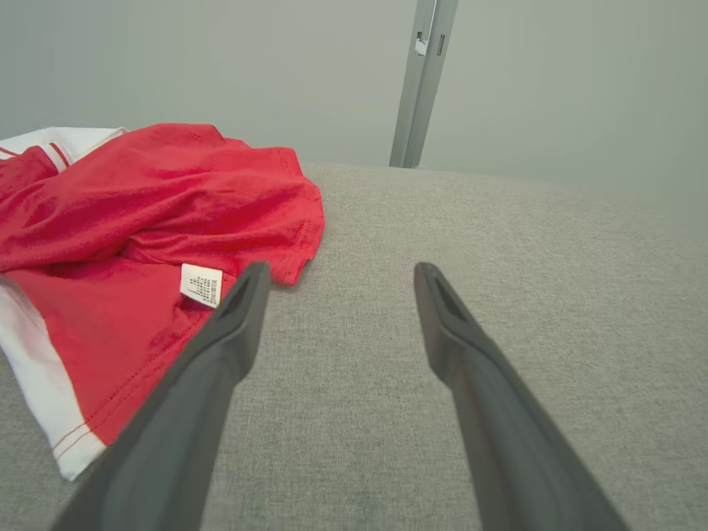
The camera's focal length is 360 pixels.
**How far away does the point at (463, 254) sit from the point where this was shot? In inches, please. Round it. Digits only.**
12

**what depth is the point at (571, 223) at
In inches, please. Round it. Digits only.**
15

**Say the depth of the point at (643, 422). In inches, please. Round it. Digits only.**
8

**please estimate depth for the point at (650, 493)
In inches, please. Round it. Digits only.**
7

